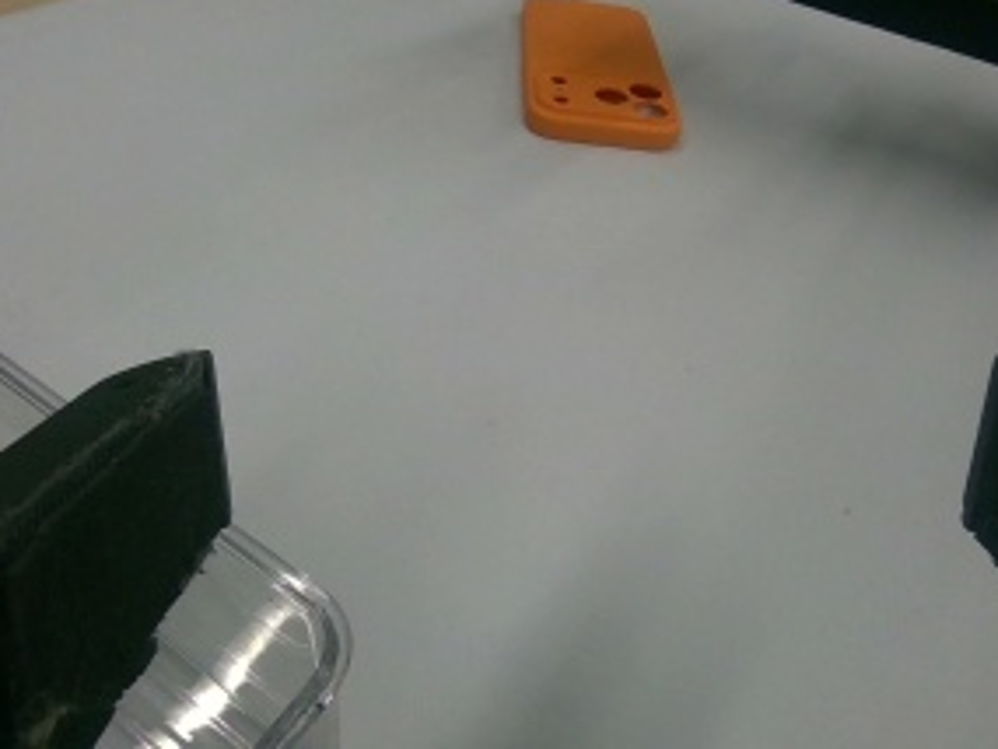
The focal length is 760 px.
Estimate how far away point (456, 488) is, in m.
0.21
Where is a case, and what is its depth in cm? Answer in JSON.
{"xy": [600, 71], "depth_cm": 38.8}
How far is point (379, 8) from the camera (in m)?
0.43
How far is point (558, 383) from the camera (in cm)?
24.8
